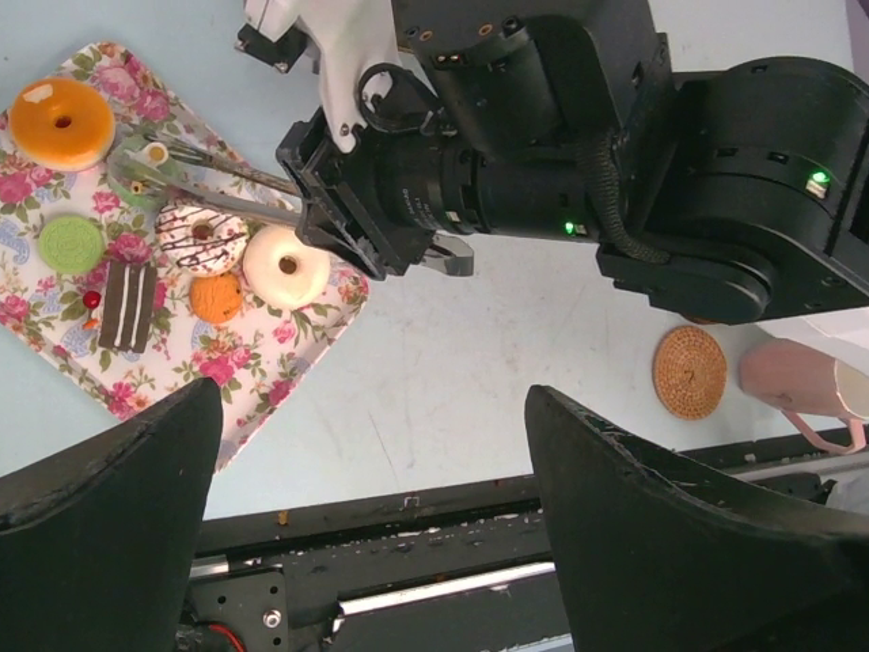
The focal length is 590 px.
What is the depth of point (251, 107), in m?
0.495
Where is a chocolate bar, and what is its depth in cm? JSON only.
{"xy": [126, 311], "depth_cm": 42.6}
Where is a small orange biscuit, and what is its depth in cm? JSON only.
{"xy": [215, 292], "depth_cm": 46.4}
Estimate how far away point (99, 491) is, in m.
0.086
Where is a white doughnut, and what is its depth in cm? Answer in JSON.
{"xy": [283, 265], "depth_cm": 47.4}
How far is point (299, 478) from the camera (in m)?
0.485
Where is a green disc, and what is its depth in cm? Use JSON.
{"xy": [71, 243], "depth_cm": 43.3}
